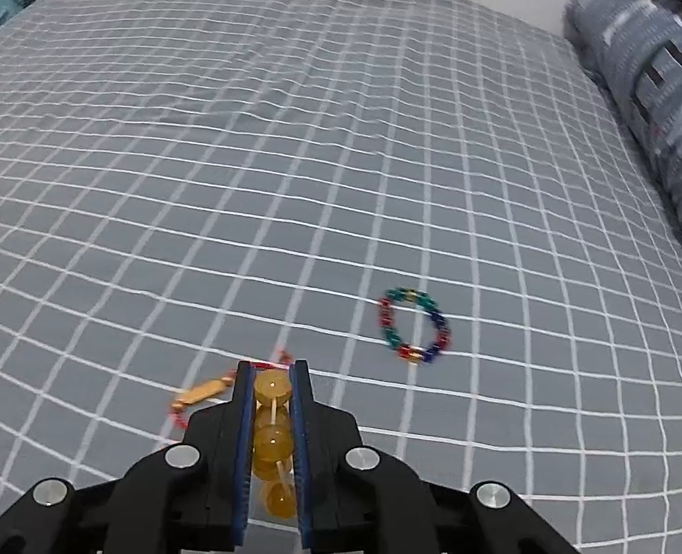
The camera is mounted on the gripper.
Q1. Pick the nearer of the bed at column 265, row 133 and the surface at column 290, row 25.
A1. The bed at column 265, row 133.

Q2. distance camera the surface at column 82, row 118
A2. Approximately 47.9 cm.

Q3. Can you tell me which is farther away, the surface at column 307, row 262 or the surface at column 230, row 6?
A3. The surface at column 230, row 6.

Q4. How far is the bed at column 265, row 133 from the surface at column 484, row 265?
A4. Approximately 29.8 cm.

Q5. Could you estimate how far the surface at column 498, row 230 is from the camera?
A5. Approximately 43.2 cm.

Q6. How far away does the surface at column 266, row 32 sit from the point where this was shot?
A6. Approximately 69.2 cm.

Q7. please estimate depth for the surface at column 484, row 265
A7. Approximately 39.2 cm.

